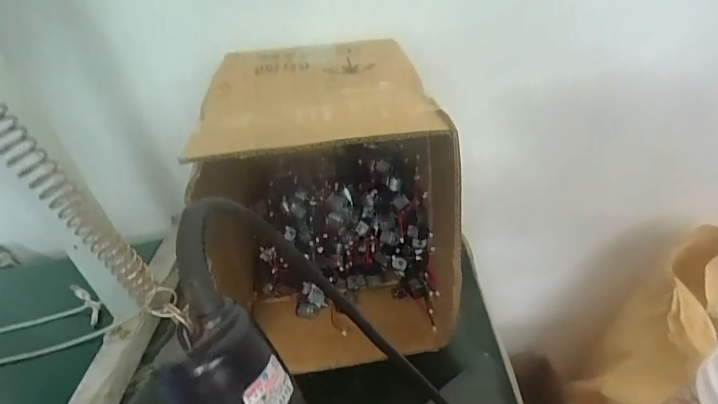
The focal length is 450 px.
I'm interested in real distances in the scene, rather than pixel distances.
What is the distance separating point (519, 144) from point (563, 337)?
1.632ft

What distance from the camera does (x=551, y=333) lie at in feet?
3.30

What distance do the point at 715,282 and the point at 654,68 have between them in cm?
35.2

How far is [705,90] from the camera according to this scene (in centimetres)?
73.6

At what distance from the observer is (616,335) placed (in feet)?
2.77

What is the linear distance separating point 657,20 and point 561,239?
429mm

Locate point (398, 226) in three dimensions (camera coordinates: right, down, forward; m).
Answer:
(0.049, 0.030, 0.568)

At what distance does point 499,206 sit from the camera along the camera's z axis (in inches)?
33.92

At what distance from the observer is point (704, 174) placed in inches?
32.36

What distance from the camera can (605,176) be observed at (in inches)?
33.25

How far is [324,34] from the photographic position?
1.925ft

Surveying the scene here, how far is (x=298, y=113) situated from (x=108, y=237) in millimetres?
373

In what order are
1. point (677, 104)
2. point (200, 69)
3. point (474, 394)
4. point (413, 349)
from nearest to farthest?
point (474, 394)
point (413, 349)
point (200, 69)
point (677, 104)

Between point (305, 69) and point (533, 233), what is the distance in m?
0.61

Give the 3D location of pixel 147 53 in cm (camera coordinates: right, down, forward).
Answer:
(-28.3, -19.9, 60.2)

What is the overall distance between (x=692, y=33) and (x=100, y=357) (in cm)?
91.6

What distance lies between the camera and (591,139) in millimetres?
780

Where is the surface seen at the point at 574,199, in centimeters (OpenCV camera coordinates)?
(41.9, -0.4, 87.2)

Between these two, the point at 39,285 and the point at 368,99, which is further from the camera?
the point at 39,285

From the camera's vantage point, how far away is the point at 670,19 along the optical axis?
2.106 feet

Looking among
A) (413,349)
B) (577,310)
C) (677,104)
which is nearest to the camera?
(413,349)

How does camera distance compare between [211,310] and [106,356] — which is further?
[106,356]

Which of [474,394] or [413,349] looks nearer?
[474,394]
